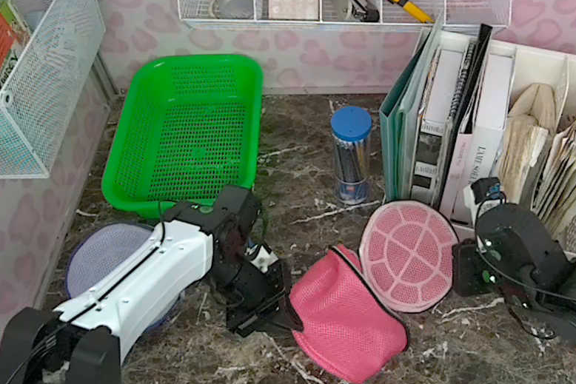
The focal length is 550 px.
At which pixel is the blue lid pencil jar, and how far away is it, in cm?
(352, 126), 90.7 cm
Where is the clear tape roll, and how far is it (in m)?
(231, 4), 0.945 m
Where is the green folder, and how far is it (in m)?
(400, 109), 0.764 m
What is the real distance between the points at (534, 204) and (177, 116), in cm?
74.1
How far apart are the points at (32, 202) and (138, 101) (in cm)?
26.7
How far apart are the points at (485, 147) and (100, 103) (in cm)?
87.9
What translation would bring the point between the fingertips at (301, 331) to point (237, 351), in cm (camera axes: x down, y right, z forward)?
5.7, -10.7, 7.3
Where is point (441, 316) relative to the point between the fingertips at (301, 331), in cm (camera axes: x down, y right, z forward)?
1.4, 22.0, 10.9
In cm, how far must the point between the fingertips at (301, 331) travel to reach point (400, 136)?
31.4
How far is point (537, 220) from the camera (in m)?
0.590
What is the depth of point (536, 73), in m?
0.940
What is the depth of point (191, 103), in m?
1.210
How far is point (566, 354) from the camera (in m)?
0.867
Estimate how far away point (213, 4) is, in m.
1.003
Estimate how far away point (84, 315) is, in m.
0.468
